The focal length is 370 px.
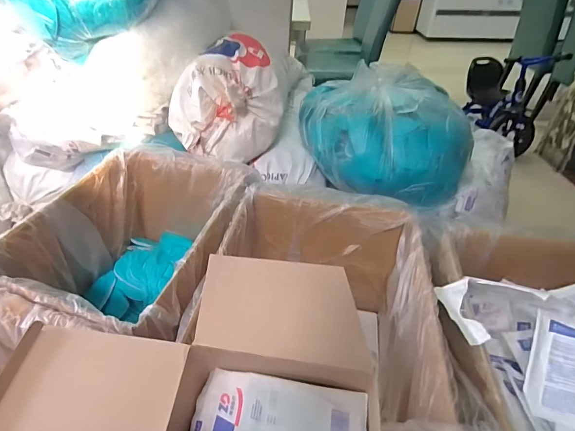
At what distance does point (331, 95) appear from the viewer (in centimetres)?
158.7

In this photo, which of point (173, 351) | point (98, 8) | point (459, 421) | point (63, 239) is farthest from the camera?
point (98, 8)

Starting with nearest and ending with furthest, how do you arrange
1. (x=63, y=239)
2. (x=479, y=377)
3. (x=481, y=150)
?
(x=479, y=377)
(x=63, y=239)
(x=481, y=150)

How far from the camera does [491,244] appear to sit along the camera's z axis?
911 mm

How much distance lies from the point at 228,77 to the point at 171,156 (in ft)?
1.18

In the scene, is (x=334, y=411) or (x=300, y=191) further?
(x=300, y=191)

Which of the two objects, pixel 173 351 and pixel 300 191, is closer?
pixel 173 351

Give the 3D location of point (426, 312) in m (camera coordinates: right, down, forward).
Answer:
(0.252, 0.178, 0.716)

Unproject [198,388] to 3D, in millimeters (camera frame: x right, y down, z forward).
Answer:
(-108, 208, 434)

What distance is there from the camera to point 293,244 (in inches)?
40.20

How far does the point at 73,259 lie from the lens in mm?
965

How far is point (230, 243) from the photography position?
817mm

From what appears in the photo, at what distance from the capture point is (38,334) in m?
0.41

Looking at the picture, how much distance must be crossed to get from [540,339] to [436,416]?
0.744ft

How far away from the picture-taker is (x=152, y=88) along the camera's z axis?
1.35 m

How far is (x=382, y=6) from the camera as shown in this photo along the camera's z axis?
2447 mm

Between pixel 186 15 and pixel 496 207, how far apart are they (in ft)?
4.69

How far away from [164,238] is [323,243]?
1.798 ft

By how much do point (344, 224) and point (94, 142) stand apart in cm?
107.9

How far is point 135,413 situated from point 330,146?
4.082 feet

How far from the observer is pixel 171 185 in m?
1.15

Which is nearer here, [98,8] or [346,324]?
[346,324]

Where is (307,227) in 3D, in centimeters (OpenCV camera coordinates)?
(4.6, 3.2, 98.8)
